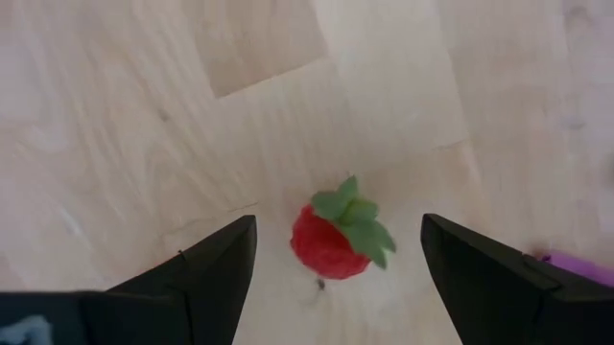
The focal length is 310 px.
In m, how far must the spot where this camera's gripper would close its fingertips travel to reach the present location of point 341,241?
0.014

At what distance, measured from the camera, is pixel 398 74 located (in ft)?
0.415

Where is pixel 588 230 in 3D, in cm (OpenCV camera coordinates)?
(12.9, 2.6, 14.2)

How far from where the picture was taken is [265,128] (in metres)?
0.129

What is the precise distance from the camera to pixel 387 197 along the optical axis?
136mm

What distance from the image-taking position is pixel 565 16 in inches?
4.89

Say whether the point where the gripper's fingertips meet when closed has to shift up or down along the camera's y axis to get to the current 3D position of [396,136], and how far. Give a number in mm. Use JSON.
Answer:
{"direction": "up", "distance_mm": 35}

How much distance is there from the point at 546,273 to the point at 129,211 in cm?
14.5

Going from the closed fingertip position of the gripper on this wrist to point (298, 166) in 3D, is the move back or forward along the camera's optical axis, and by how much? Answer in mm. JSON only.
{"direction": "forward", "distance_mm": 23}

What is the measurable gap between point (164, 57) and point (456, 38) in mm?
117

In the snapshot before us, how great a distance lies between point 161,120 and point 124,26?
38 mm

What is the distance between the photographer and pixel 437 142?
0.132 metres

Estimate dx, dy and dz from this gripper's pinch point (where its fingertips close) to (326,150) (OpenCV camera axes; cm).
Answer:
(-0.3, -2.8, 2.2)

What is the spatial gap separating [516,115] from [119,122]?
0.167 m

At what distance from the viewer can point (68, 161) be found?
12.9 centimetres

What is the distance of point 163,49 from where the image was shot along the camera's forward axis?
0.400 feet

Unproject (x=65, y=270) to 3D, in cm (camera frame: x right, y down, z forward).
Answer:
(-10.9, 4.3, 13.8)

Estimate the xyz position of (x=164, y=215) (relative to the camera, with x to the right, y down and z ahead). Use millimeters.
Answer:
(-63, 18, 135)

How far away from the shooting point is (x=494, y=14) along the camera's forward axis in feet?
0.405

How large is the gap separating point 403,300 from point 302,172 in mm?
78

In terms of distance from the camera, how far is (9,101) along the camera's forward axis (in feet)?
0.405

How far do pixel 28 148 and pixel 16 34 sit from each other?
44 mm
